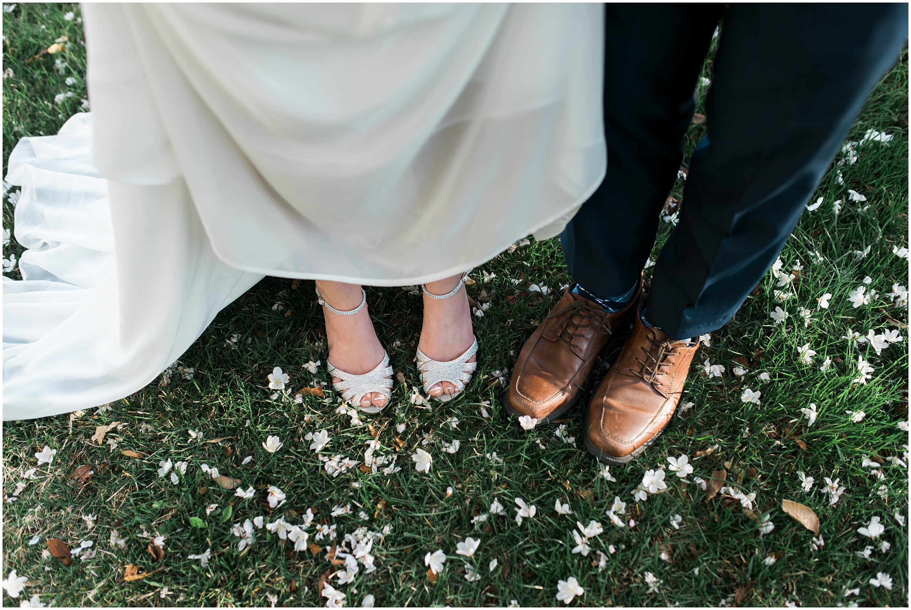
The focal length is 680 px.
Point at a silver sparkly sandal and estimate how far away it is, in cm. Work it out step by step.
Position in the image: (450, 367)
Edge pixels: (445, 402), (463, 275)
Size in pixels = √((463 − 445)² + (402 − 275)²) = 128 px
Physical size ≈ 17.1 cm
Depth = focal length × physical size / size in pixels = 680 × 17.1 / 128 = 90.8 cm
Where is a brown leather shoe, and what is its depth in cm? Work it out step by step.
Position in the image: (638, 394)
Edge pixels: (599, 460), (667, 336)
Size in pixels = √((667 − 599)² + (460 − 336)²) = 141 px
Physical size ≈ 17.7 cm
Depth = focal length × physical size / size in pixels = 680 × 17.7 / 141 = 85.4 cm
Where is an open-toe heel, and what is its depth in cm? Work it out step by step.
Position in the image: (365, 380)
Edge pixels: (318, 289), (374, 413)
Size in pixels = √((374 − 318)² + (413 − 289)²) = 136 px
Physical size ≈ 18.2 cm
Depth = focal length × physical size / size in pixels = 680 × 18.2 / 136 = 91.0 cm
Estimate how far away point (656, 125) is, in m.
0.668
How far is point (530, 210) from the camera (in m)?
0.710
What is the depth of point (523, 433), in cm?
88.0
